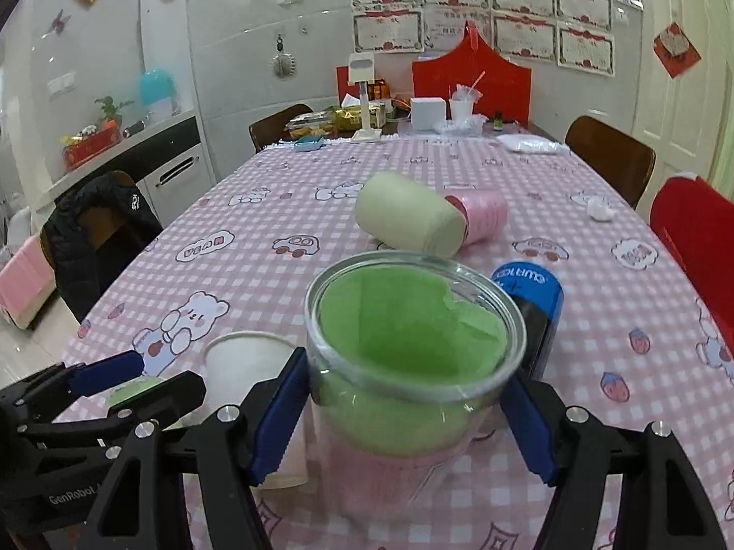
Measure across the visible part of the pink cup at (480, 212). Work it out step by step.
Physical span ≈ 5.9 cm
Edges: (471, 189), (490, 237)
Span in pixels = √((490 − 471)² + (237 − 189)²) = 52 px
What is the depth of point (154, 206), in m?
1.01
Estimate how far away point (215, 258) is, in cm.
36.4
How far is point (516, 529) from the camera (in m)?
0.13
